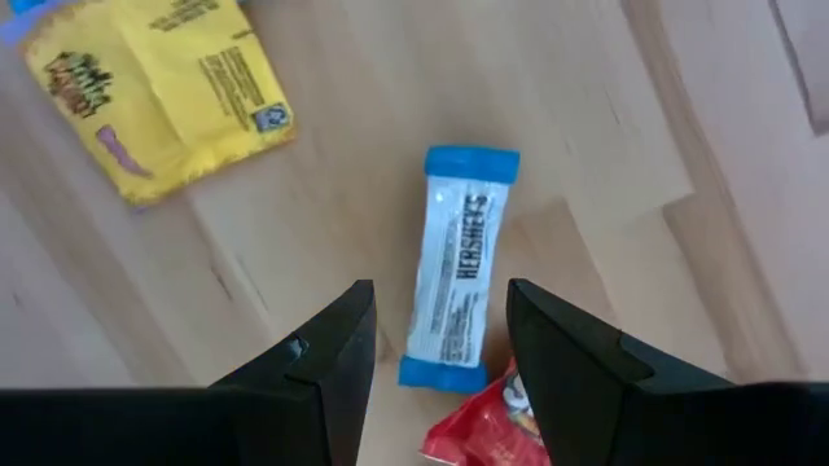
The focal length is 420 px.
Prompt: How far forward along the approach axis does the candy located at [460, 267] sit relative to the gripper's fingertips? Reply in plain English.
Response: Only counting the approach direction, the candy located at [460, 267] is forward of the fingertip plane by 4.2 centimetres.

Prompt: What's the lateral misalignment of the candy located at [460, 267] relative to the jaws? Reply in plain English.
Response: The left-right offset of the candy located at [460, 267] with respect to the end effector is 0.7 centimetres right.

